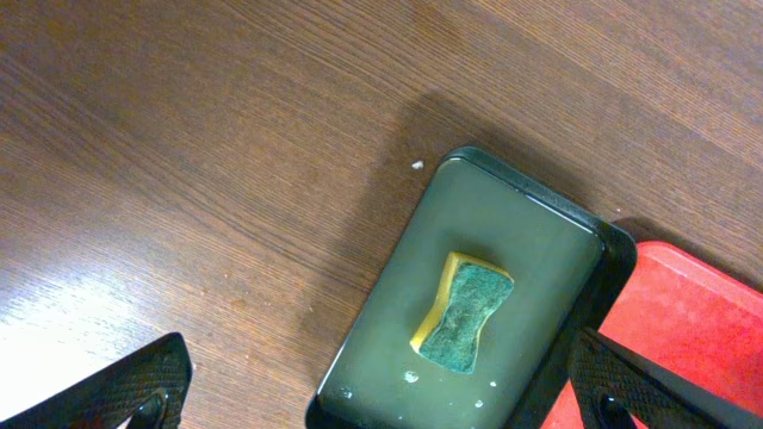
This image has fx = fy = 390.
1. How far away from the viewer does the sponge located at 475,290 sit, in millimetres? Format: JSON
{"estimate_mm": 324}
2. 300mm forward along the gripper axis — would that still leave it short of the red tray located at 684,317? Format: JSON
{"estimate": false}
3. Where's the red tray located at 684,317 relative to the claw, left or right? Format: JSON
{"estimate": "right"}
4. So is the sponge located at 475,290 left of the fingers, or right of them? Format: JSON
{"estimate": "right"}
